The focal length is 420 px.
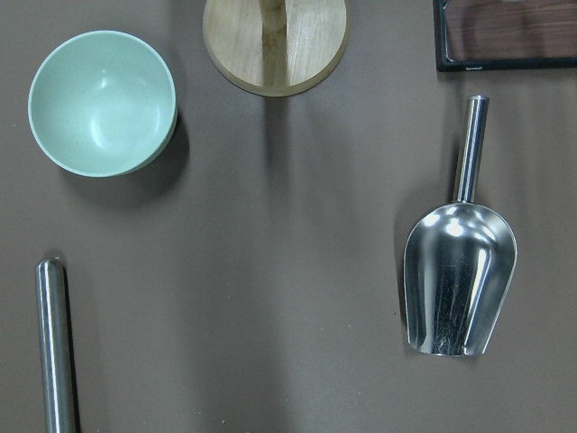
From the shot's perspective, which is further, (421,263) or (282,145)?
(282,145)

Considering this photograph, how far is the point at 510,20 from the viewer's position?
0.411 m

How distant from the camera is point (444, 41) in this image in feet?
1.348

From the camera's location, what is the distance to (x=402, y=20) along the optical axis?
1.388 ft

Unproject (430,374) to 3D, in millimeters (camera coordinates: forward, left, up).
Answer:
(396, -134, -152)

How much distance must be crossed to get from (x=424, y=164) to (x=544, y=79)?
0.482ft

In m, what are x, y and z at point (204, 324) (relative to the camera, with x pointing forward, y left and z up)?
(0.407, 0.083, -0.107)

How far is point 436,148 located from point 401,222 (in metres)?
0.081

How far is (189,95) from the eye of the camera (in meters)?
0.425

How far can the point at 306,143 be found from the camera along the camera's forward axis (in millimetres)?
417

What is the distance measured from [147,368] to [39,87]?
282 millimetres

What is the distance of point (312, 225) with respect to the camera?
41.1 centimetres

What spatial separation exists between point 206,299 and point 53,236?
0.549 feet

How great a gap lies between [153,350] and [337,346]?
0.179 meters

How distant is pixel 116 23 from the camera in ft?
1.424

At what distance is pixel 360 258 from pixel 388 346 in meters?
0.088

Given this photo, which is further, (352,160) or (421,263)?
(352,160)

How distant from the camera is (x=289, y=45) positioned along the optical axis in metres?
0.414

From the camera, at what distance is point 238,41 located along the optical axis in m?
0.417

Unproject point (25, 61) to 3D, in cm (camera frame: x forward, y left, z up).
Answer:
(43.5, 27.6, 16.1)
